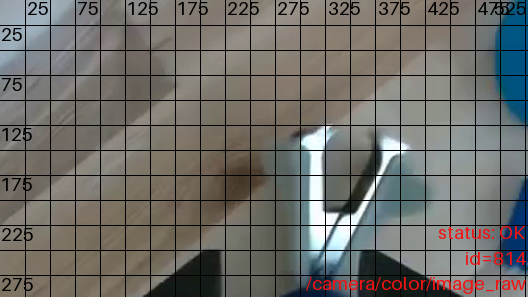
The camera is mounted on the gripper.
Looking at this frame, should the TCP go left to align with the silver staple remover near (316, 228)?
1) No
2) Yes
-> 1
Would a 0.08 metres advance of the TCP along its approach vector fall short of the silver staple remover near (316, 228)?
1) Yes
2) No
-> 2
